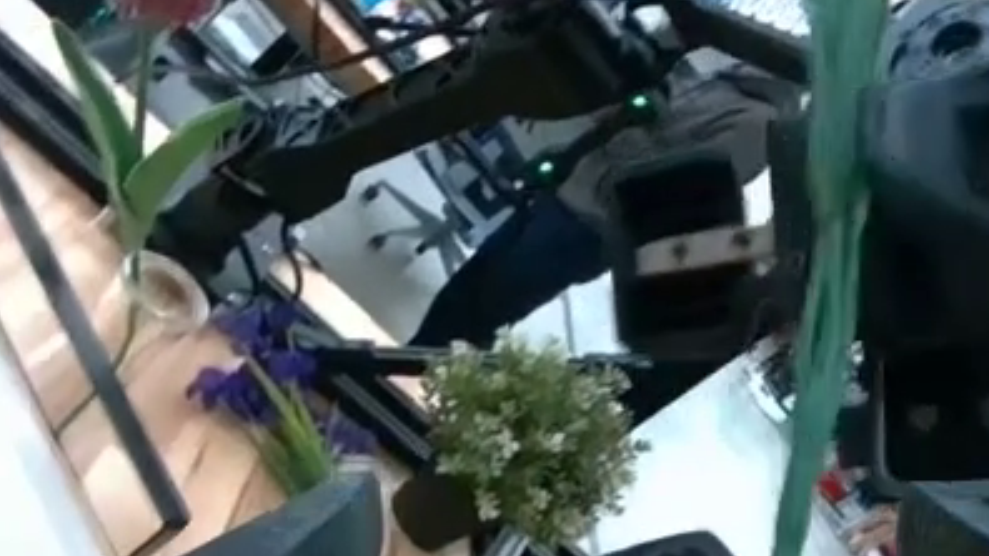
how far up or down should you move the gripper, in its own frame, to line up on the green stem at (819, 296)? 2.1cm up
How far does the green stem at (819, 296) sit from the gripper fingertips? ~5.3cm
